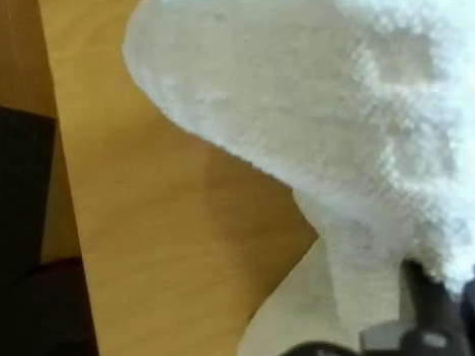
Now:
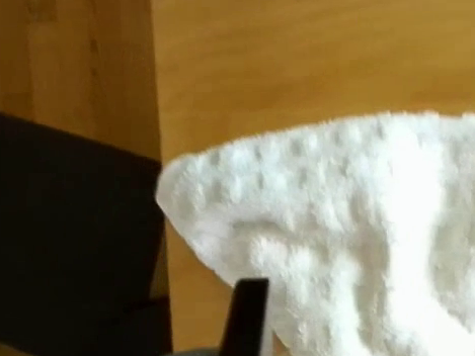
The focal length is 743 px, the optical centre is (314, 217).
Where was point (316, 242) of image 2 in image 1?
moved
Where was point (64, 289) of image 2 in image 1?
out of view
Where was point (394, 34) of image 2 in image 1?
out of view
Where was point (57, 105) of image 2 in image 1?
out of view
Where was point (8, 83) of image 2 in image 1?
out of view
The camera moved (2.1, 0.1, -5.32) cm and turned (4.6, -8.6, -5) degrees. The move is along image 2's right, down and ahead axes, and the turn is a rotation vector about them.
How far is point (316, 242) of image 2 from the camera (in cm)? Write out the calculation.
Match in image 1: it moved, so can't triangulate
Estimated depth ≈ 30.7 cm
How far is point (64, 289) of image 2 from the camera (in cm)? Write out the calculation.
Match in image 1: out of view, so can't triangulate
Estimated depth ≈ 127.0 cm
